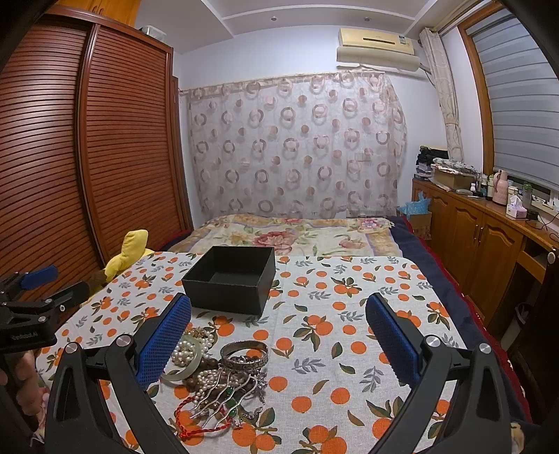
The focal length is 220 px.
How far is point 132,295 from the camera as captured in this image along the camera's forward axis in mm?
357

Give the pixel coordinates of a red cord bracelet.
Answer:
(196, 419)

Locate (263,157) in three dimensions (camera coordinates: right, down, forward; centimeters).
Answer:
(-14.9, -80.2, 211.1)

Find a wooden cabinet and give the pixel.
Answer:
[482, 238]

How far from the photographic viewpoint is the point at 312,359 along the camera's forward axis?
0.230 meters

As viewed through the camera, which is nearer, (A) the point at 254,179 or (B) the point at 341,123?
(B) the point at 341,123

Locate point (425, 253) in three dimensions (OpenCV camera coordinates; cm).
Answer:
(77.1, 9.2, 93.5)

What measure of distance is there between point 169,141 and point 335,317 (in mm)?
1422

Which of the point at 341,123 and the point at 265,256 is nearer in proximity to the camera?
the point at 265,256

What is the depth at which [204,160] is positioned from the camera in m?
2.189

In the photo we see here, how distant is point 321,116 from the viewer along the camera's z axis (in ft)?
6.132

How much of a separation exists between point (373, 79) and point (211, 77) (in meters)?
1.746

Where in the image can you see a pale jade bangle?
(185, 365)

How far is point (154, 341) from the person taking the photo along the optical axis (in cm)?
6.8

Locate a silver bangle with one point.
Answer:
(245,354)

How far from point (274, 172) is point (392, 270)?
1925 mm

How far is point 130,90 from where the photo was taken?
2.477 feet

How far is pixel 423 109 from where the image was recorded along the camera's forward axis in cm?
160.6

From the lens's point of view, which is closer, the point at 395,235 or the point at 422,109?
the point at 395,235

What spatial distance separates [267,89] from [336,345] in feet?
7.516

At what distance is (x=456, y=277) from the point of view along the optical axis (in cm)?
118.4
